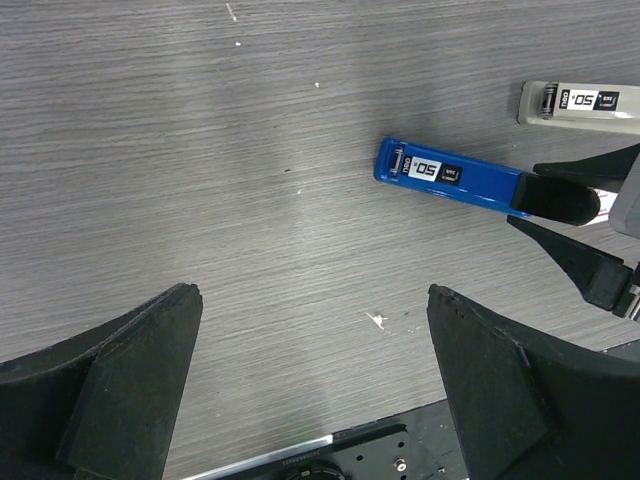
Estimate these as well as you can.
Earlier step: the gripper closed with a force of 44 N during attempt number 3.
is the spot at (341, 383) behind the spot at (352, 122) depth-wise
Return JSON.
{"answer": true}

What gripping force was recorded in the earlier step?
44 N

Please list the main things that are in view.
Blue object, pale grey object, robotic grippers, wood-grain surface.

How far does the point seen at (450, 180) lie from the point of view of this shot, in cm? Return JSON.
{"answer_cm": 26}

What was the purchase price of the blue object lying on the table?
The photo cannot show its price.

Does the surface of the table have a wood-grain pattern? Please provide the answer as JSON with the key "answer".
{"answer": "yes"}

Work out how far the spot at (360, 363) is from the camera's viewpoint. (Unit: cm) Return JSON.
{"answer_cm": 33}

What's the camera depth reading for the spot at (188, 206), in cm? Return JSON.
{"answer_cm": 26}

